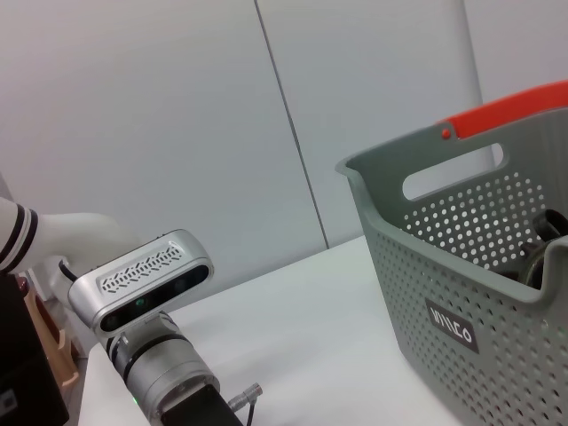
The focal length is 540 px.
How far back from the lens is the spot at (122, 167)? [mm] 766 mm
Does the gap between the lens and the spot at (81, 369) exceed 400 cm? No
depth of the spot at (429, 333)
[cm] 39.7 cm
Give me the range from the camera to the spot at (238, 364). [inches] 23.8 in
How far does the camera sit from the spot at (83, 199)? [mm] 762 mm
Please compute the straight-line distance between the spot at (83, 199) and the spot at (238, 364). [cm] 33.9 cm
